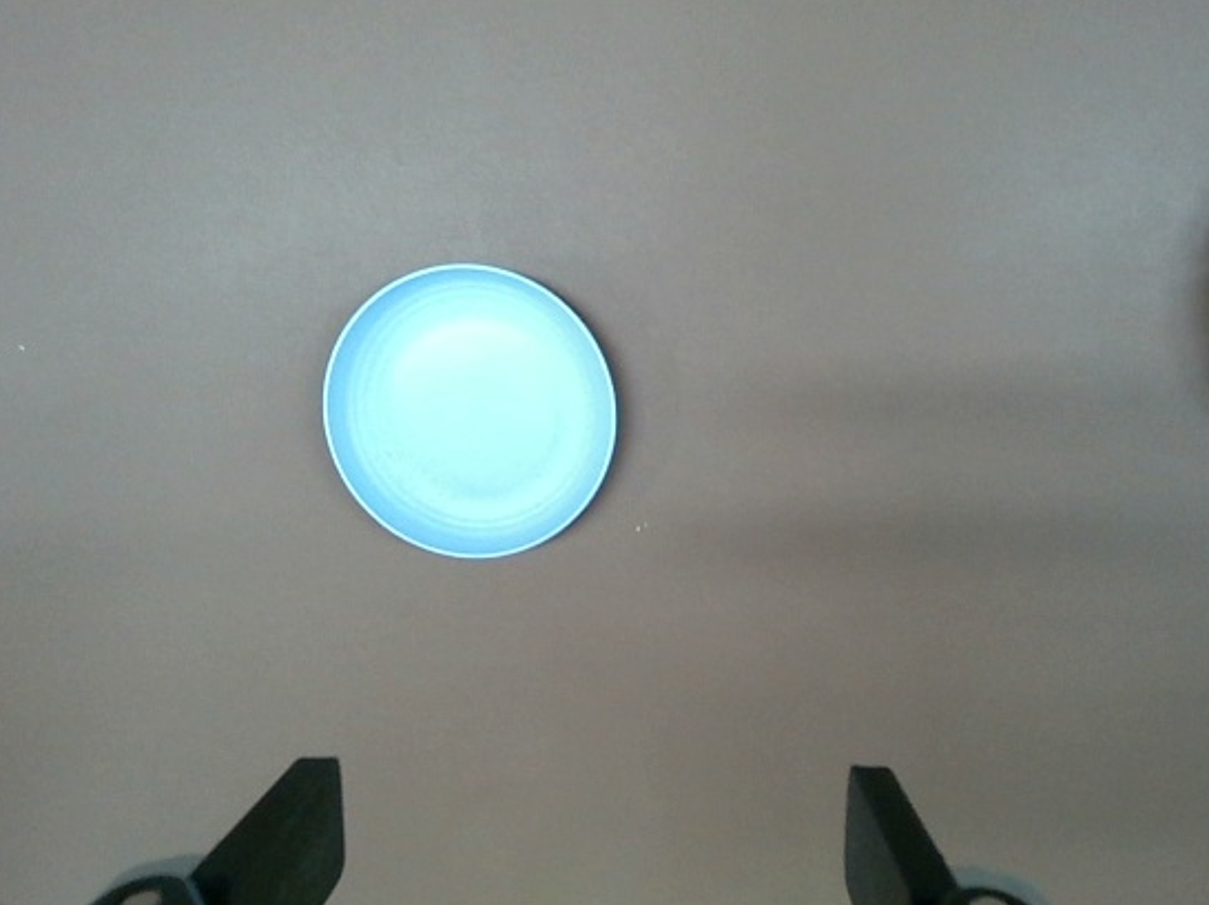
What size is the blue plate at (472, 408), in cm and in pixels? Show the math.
True size: about 20.0 cm
Edge pixels: (470, 264), (470, 558)
Size in the image = 558 - 264 = 294 px
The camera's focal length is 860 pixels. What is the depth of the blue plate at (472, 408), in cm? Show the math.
Depth = focal length * true size / size in the image = 860 * 20.0 / 294 = 58.5 cm
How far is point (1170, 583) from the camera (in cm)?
61.2
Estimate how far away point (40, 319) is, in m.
0.596
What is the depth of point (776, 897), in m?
0.678
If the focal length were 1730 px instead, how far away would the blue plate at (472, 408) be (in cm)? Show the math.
Depth = focal length * true size / size in the image = 1730 * 20.0 / 294 = 117.7 cm
